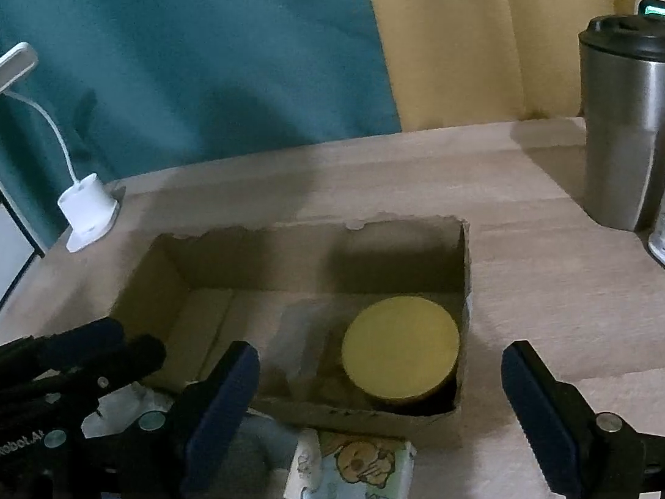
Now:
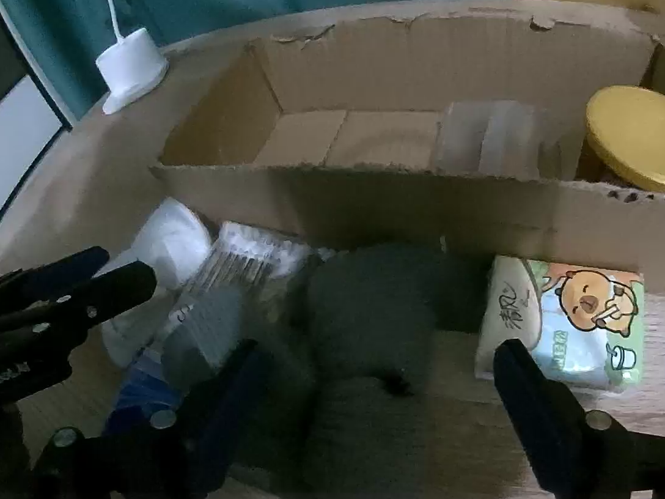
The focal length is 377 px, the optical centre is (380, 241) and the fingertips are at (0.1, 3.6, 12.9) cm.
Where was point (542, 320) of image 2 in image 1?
[322, 474]
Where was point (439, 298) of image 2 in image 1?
[269, 452]
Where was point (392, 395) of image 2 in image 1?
out of view
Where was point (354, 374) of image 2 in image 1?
[207, 498]
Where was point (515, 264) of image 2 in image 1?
[312, 435]
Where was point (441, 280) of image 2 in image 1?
[270, 441]
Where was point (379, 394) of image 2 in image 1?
out of view
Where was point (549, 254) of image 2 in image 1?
[338, 428]
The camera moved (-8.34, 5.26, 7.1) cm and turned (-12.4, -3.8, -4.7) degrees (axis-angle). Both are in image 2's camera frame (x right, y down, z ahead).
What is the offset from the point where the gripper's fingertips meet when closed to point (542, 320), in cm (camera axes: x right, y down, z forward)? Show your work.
Same point in image 1: (322, 474)
Lens distortion: too large to triangulate
Depth ≈ 12.1 cm
Right of the camera ≈ 5.7 cm
Down from the camera ≈ 2.7 cm
Offset = (right, down, depth) - fingertips = (5.7, 2.7, 12.1) - (0.1, 3.6, 12.9) = (5.6, -0.9, -0.8) cm
Between the fingers? no
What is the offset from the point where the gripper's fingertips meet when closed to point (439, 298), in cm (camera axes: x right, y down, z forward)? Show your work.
Same point in image 1: (269, 452)
Lens distortion: too large to triangulate
Depth ≈ 14.5 cm
Right of the camera = (x - centre x) · depth / focal length = (439 - 380) · 14.5 / 377 = 2.3 cm
Down from the camera = (y - centre y) · depth / focal length = (298 - 241) · 14.5 / 377 = 2.2 cm
Offset = (right, down, depth) - fingertips = (2.3, 2.2, 14.5) - (0.1, 3.6, 12.9) = (2.2, -1.4, 1.6) cm
Between the fingers? no
